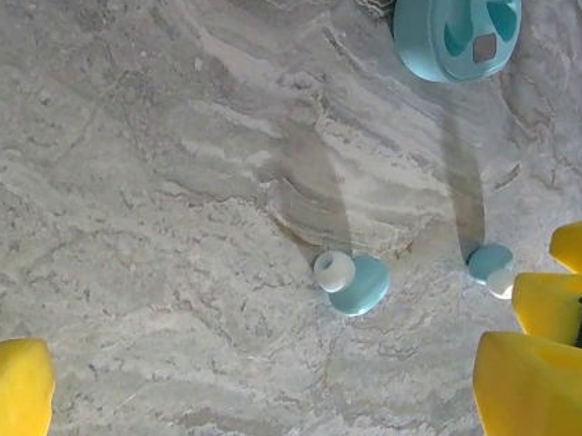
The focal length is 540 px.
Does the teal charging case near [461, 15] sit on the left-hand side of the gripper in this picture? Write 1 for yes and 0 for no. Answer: 0
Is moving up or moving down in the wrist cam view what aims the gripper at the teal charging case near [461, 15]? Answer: up
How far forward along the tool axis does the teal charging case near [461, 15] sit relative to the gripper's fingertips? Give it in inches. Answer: 4 in
